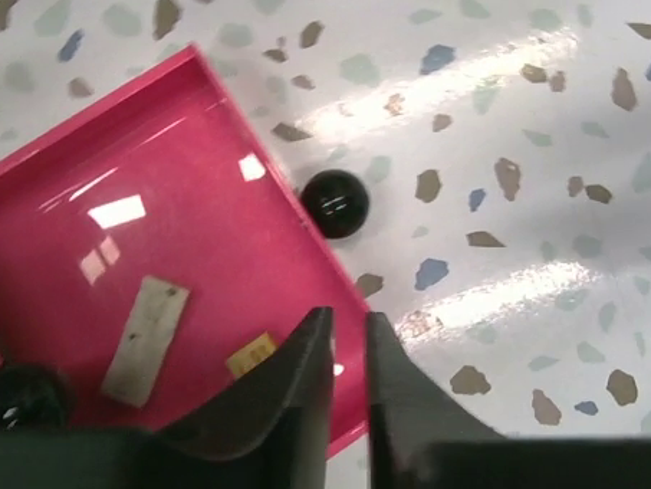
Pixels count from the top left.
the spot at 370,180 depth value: 266 millimetres
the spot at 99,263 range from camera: 260 millimetres
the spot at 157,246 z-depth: 259 millimetres
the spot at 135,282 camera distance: 260 millimetres
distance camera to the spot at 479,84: 262 millimetres
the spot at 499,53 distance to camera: 261 millimetres
